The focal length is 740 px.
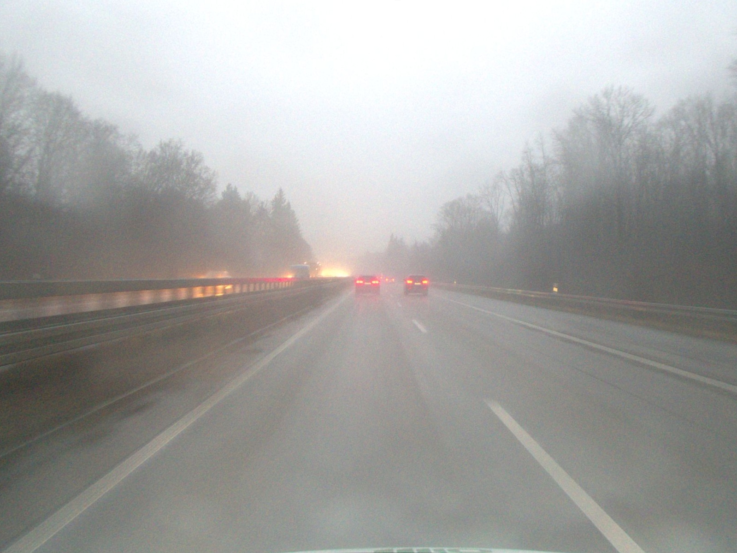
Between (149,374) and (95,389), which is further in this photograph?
(149,374)

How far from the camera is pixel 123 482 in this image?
17.9 feet

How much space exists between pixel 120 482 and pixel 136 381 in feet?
13.0

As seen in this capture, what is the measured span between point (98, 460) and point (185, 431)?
4.51 feet

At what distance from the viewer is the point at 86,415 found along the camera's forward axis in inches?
295

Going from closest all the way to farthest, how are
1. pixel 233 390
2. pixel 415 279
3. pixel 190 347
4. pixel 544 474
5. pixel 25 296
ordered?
pixel 544 474, pixel 25 296, pixel 233 390, pixel 190 347, pixel 415 279

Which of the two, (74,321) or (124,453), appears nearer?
(124,453)

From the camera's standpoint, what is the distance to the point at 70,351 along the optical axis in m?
10.6

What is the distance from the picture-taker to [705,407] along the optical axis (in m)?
8.58

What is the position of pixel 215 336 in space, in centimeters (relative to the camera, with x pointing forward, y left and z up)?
(1581, 323, -121)

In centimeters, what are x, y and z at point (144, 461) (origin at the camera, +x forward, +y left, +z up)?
(627, 186, -147)

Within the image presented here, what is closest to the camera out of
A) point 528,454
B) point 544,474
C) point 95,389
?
point 544,474

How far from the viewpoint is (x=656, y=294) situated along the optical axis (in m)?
39.5

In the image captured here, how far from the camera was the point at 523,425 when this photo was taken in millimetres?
7751

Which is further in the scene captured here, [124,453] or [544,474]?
[124,453]

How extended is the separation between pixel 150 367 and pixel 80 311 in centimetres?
135

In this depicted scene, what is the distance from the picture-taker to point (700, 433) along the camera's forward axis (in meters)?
7.28

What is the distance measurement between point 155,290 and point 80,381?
16.7 feet

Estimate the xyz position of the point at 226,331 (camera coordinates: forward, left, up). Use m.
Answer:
(16.90, 3.19, -1.18)

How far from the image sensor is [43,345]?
29.3 ft

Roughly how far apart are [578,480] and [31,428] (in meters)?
4.61

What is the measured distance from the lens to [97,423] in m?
7.46

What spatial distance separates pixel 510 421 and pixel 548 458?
1683 mm
